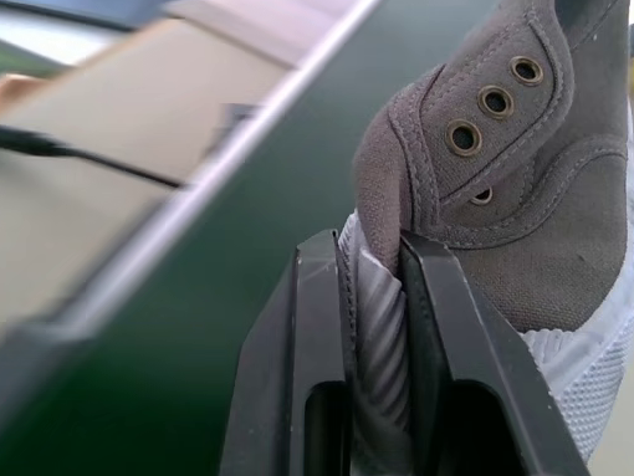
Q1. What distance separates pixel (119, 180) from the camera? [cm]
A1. Pixel (119, 180) sits about 23.4 cm away.

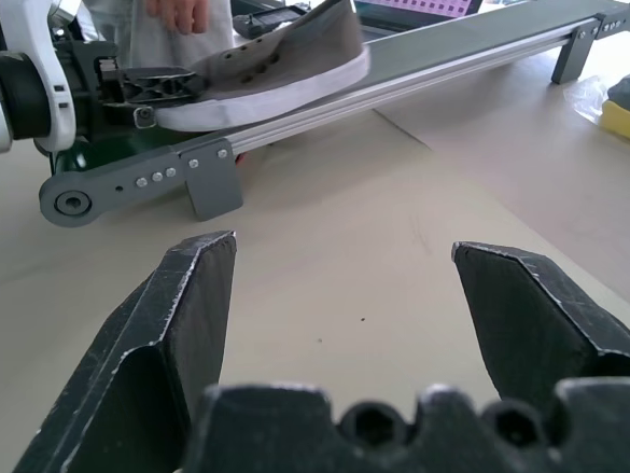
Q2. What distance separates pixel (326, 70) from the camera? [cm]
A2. Pixel (326, 70) sits about 32.5 cm away.

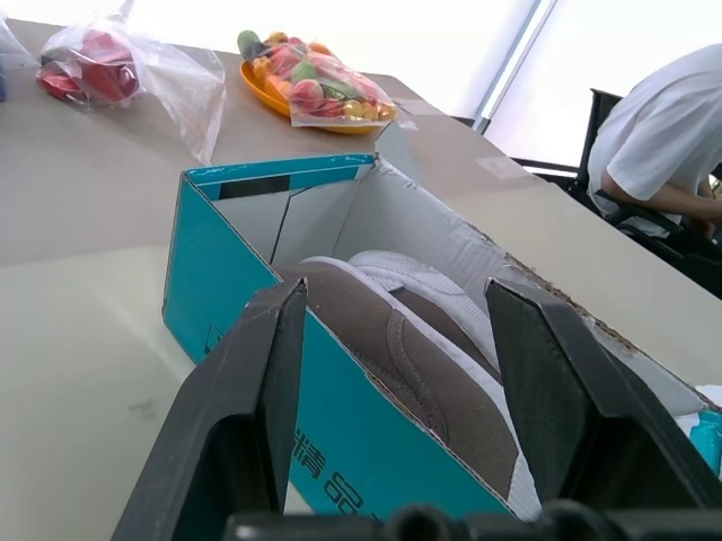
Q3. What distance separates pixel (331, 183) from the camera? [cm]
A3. Pixel (331, 183) sits about 26.2 cm away.

